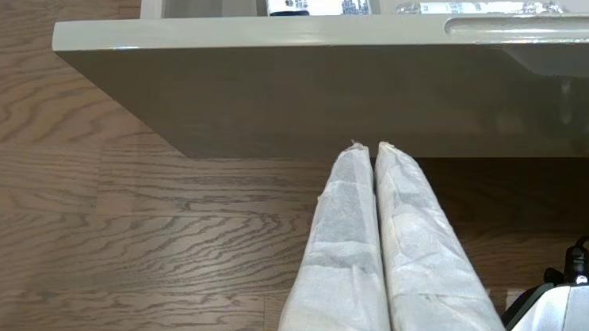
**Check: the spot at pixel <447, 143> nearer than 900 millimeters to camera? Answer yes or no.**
yes

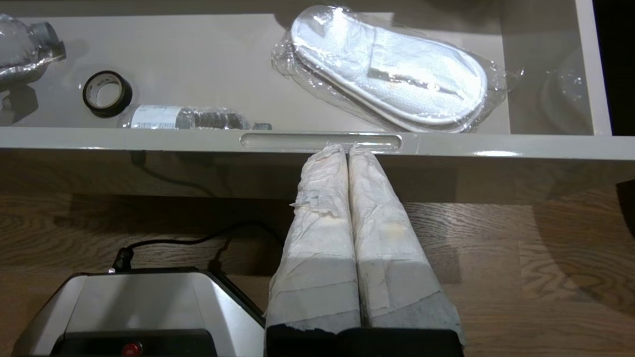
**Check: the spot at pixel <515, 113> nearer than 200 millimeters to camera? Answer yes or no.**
no

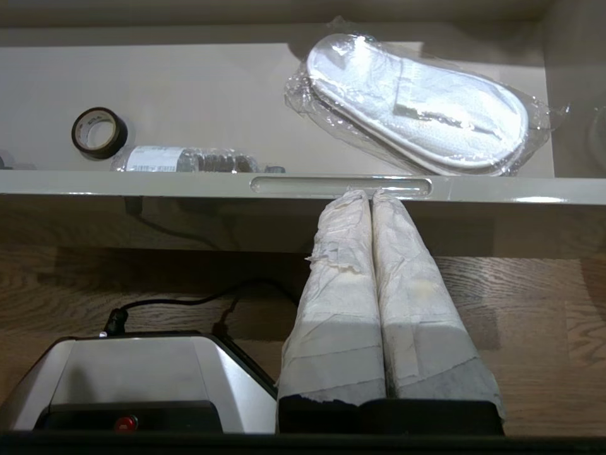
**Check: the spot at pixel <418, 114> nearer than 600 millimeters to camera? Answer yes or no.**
yes

